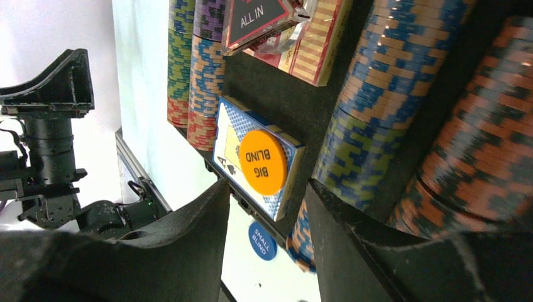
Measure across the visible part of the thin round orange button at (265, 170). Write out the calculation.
Real size ≈ 4.8 cm
Opposite edges: (252, 130), (273, 193)
Size in the image = √((273 - 252)² + (193 - 130)²) = 66 px
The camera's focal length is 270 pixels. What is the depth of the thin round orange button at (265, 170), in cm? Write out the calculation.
Depth = focal length × real size / size in the image = 270 × 4.8 / 66 = 19.6 cm
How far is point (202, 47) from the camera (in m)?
0.219
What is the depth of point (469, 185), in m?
0.101
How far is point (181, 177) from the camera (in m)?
0.485
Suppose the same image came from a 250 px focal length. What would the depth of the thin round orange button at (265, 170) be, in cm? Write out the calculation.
Depth = focal length × real size / size in the image = 250 × 4.8 / 66 = 18.2 cm
